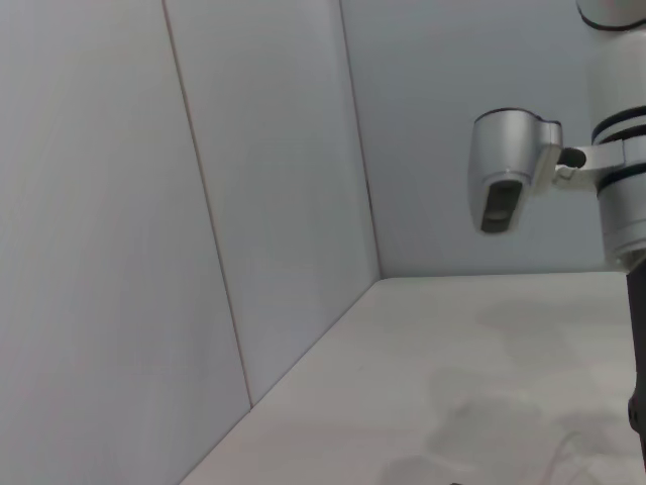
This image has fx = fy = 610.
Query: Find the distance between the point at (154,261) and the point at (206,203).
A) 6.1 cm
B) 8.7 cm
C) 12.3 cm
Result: B)
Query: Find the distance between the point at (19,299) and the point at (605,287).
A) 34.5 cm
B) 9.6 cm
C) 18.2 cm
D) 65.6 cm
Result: D)
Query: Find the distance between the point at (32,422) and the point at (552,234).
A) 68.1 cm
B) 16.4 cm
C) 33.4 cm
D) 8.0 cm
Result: A)
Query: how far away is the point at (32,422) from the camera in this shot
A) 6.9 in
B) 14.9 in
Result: B)
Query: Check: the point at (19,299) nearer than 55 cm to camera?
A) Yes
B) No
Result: A)
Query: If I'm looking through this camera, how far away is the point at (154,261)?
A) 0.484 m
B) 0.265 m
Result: A)
